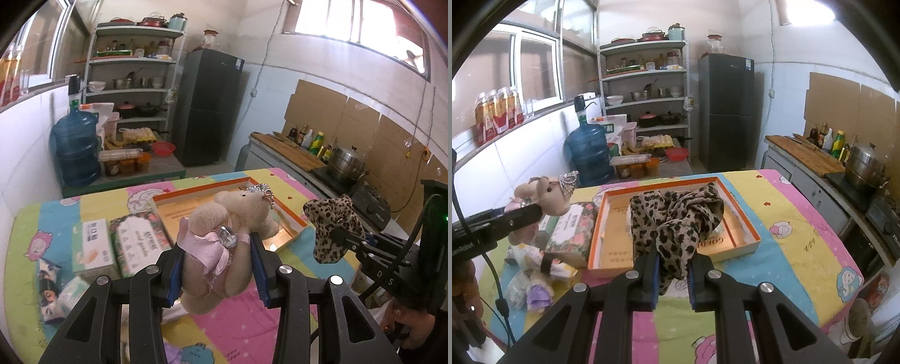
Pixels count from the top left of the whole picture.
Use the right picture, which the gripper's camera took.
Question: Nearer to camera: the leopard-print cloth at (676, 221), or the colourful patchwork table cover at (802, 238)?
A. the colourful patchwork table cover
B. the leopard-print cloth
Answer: B.

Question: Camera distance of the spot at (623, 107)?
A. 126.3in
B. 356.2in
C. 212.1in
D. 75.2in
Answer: D.

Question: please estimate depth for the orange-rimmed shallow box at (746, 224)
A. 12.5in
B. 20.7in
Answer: A.

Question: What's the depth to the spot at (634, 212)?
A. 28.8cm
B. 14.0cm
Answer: B.

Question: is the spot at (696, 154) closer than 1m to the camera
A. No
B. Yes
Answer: A.

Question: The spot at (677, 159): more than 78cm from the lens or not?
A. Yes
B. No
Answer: A.

